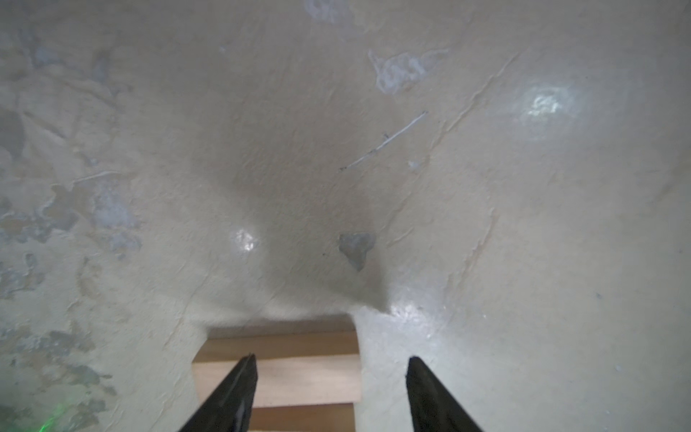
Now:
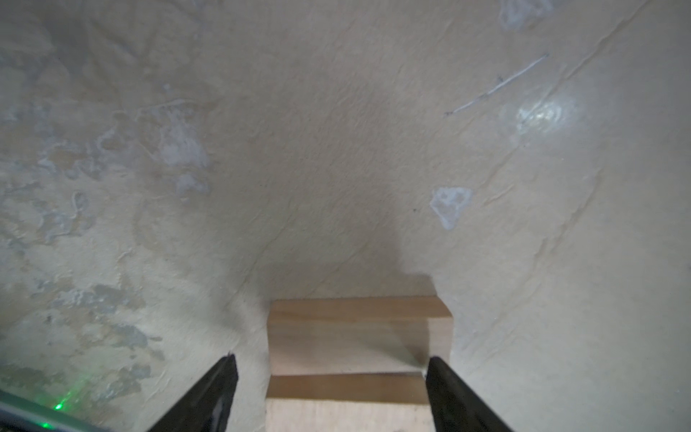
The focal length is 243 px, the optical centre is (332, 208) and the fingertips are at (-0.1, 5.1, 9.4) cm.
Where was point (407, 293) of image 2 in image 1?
[328, 328]
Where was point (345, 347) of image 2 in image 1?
[265, 383]
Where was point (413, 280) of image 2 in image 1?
[331, 317]
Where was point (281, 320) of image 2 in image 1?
[207, 360]
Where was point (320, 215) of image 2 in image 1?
[238, 262]
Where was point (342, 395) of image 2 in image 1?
[268, 426]
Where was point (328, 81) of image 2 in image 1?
[231, 148]
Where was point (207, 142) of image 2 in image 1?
[132, 205]
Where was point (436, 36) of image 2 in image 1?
[322, 104]
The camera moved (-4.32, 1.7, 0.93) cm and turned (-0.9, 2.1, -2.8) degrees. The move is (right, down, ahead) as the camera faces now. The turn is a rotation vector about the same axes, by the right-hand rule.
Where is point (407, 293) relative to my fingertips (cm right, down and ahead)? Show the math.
Match in image 1: (328, 328)
Lens distortion: small
Corrected for the turn = (328, 328) rotated by (0.9, -2.1, 2.8) degrees = (313, 323)
Parallax in x = 313 − 407 = -94 px
Pixels from centre = 313 − 332 = -19 px
Depth = (focal length × move right − pixels from centre × move ahead) / parallax = (243 × (-4.32) − (-19) × 0.93) / (-94) = (-1049.76 − (-17.67)) / (-94) = -1032.09 / (-94) = 11.0 cm
Right of the camera ≈ 3.5 cm
Down from the camera ≈ 3.6 cm
From the fingertips = (right, down, depth) − fingertips = (3.5, 3.6, 11.0) − (-0.1, 5.1, 9.4) = (3.6, -1.5, 1.6) cm
Between the fingers? no
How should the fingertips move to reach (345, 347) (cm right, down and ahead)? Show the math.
Match in image 1: (265, 383)
Lens distortion: small
Corrected for the turn = (265, 383) rotated by (0.9, -2.1, 2.8) degrees = (248, 376)
Parallax in x = 248 − 345 = -97 px
Pixels from centre = 248 − 332 = -84 px
Depth = (focal length × move right − pixels from centre × move ahead) / parallax = (243 × (-4.32) − (-84) × 0.93) / (-97) = (-1049.76 − (-78.12)) / (-97) = -971.64 / (-97) = 10.0 cm
Right of the camera ≈ 0.6 cm
Down from the camera ≈ 5.4 cm
From the fingertips = (right, down, depth) − fingertips = (0.6, 5.4, 10.0) − (-0.1, 5.1, 9.4) = (0.7, 0.3, 0.6) cm
Between the fingers? yes
